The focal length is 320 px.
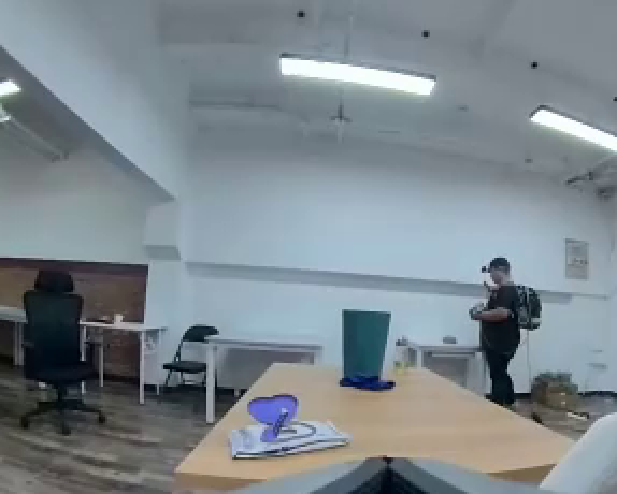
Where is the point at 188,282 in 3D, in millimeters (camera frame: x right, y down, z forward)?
(-1386, 380, 3732)

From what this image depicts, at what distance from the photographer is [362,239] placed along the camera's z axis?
3663mm

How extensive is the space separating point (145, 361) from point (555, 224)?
541.9cm

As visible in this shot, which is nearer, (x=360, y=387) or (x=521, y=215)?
(x=360, y=387)

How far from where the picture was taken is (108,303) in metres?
3.71

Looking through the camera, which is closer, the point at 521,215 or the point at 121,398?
the point at 121,398

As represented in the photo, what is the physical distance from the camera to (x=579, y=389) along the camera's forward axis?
10.342 feet

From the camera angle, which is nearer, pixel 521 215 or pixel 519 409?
pixel 519 409

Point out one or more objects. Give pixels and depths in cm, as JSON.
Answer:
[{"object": "pack", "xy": [284, 437], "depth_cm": 54.3}]

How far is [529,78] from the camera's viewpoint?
8.483ft

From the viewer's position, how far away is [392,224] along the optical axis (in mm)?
3682

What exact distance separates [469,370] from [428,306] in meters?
0.97

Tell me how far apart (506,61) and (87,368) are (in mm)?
4505

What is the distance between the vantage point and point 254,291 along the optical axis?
12.079ft

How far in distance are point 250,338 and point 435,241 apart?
7.647ft

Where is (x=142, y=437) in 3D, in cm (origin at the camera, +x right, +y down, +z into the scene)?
(-131.4, 136.2, 214.6)

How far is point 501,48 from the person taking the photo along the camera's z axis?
2397 mm

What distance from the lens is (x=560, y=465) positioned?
0.456ft
